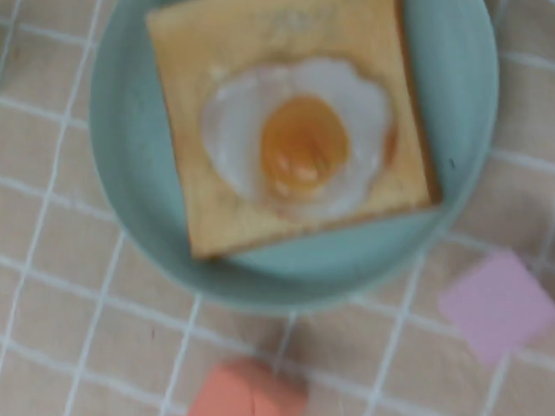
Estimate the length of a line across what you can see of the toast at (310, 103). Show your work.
Physical span ~ 11.1 cm
Endpoints: (170, 131), (412, 84)
Span in pixels = sqrt((412 - 170)**2 + (131 - 84)**2) = 247 px
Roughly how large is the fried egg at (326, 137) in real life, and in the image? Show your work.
Physical span ~ 8.3 cm
Endpoints: (209, 154), (393, 128)
Span in pixels = sqrt((393 - 209)**2 + (154 - 128)**2) = 186 px
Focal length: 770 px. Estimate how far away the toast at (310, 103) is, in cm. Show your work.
Depth = focal length * physical span / span in pixels = 770 * 11.1 / 247 = 34.6 cm
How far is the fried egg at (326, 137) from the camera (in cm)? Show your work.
Depth = focal length * physical span / span in pixels = 770 * 8.3 / 186 = 34.4 cm
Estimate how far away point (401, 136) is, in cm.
31.6
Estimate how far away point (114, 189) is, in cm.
36.2
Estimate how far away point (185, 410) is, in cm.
37.1
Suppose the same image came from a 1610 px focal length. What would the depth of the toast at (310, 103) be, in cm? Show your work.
Depth = focal length * physical span / span in pixels = 1610 * 11.1 / 247 = 72.4 cm
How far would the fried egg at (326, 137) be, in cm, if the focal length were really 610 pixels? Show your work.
Depth = focal length * physical span / span in pixels = 610 * 8.3 / 186 = 27.2 cm
